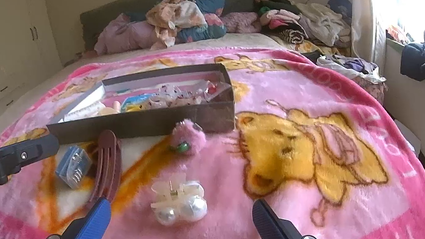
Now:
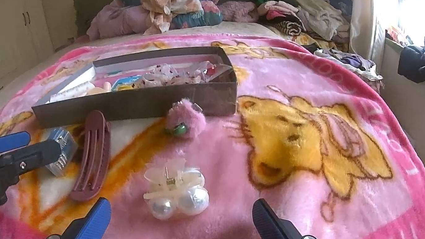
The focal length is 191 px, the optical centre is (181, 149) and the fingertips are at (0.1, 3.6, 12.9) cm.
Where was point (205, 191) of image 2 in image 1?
[204, 201]
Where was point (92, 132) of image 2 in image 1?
[105, 149]
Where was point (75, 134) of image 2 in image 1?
[89, 150]
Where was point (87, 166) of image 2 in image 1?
[101, 180]
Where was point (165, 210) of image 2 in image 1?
[169, 217]
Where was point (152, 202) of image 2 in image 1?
[158, 210]
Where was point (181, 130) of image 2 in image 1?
[183, 148]
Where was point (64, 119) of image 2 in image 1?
[78, 137]
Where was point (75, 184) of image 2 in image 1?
[90, 196]
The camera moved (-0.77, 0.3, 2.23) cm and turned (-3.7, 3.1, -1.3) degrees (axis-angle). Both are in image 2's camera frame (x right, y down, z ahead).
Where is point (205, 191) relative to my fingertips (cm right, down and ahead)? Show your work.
In image 1: (204, 201)
Lens distortion: small
Without the rotation = (204, 201) rotated by (3.7, -3.1, 1.3) degrees = (192, 188)
Parallax in x = 192 − 205 = -13 px
Pixels from centre = 192 − 181 = 11 px
Depth = (focal length × move right − pixels from centre × move ahead) / parallax = (191 × (-0.77) − 11 × 2.23) / (-13) = (-147.07 − 24.53) / (-13) = -171.6 / (-13) = 13.2 cm
Right of the camera = (x − centre x) × depth / focal length = (205 − 181) × 13.2 / 191 = 1.7 cm
Down from the camera = (y − centre y) × depth / focal length = (191 − 149) × 13.2 / 191 = 2.9 cm
From the fingertips = (right, down, depth) − fingertips = (1.7, 2.9, 13.2) − (0.1, 3.6, 12.9) = (1.6, -0.7, 0.3) cm
If I closed now, would that point be between the fingertips? yes
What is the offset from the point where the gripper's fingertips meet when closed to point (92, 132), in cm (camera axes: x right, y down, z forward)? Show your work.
In image 1: (105, 149)
Lens distortion: small
Without the rotation = (105, 149) rotated by (3.7, -3.1, 1.3) degrees = (93, 135)
Parallax in y = 135 − 132 = 3 px, too small to triangulate
Depth by eye ≈ 18.8 cm
Right of the camera ≈ -9.6 cm
Down from the camera ≈ -1.9 cm
From the fingertips = (right, down, depth) − fingertips = (-9.6, -1.9, 18.8) − (0.1, 3.6, 12.9) = (-9.7, -5.5, 5.9) cm
If I closed now, would that point be between the fingertips? no
